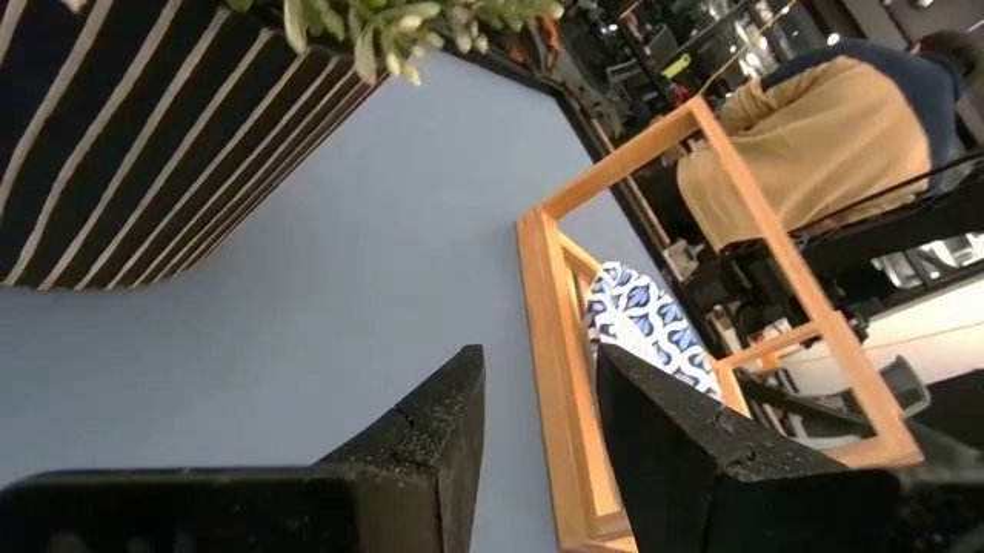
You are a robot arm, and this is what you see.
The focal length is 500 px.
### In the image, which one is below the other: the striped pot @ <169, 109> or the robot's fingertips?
The robot's fingertips.

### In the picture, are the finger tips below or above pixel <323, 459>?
Above.

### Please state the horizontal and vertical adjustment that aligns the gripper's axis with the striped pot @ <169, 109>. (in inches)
3.1 inches to the left, 2.1 inches up.

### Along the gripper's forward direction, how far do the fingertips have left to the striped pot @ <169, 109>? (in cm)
Approximately 1.2 centimeters.

